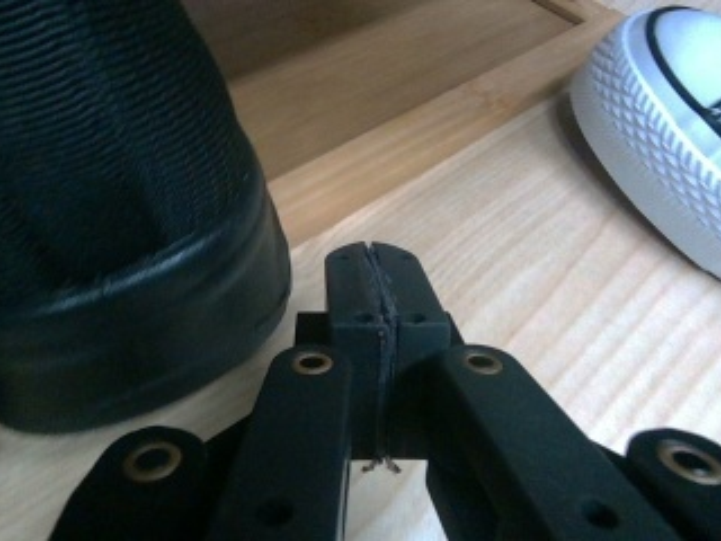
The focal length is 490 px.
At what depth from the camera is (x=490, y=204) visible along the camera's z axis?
174 mm

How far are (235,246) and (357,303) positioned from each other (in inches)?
1.11

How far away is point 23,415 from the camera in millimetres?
90

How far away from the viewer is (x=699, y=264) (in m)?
0.171

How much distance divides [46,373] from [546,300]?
13.4cm

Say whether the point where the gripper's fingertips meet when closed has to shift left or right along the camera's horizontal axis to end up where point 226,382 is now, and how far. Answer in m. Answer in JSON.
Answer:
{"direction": "left", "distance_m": 0.036}

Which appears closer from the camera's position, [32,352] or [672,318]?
[32,352]

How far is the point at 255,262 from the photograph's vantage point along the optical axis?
100mm

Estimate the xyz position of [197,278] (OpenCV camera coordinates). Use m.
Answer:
(-0.031, 0.001, 0.089)

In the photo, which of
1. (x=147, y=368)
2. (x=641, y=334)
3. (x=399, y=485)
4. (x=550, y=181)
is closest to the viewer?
(x=147, y=368)

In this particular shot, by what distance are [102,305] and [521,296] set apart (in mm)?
119

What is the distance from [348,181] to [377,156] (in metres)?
0.016

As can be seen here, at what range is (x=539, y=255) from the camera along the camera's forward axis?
164mm

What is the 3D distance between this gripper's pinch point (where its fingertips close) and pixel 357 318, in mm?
33

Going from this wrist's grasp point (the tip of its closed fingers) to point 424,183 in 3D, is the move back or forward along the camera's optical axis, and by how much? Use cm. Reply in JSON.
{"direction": "forward", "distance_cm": 6.2}

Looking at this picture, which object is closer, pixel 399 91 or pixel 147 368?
pixel 147 368

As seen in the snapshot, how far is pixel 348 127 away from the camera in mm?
182

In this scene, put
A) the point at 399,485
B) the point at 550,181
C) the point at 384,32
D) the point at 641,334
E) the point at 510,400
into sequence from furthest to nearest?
1. the point at 384,32
2. the point at 550,181
3. the point at 641,334
4. the point at 399,485
5. the point at 510,400

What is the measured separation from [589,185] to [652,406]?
8.3 cm

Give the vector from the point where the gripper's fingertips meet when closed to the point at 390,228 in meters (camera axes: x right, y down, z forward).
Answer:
(0.008, -0.020, 0.049)

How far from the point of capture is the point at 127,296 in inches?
3.26

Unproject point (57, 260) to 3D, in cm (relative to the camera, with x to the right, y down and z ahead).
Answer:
(-5.2, -0.2, 7.9)

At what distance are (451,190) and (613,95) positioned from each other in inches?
2.37

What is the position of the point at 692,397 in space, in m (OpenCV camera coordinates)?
(0.092, 0.035, 0.143)

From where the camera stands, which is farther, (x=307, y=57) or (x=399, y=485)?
(x=307, y=57)

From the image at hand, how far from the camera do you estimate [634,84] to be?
162 millimetres

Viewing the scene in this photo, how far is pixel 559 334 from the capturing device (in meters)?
0.148
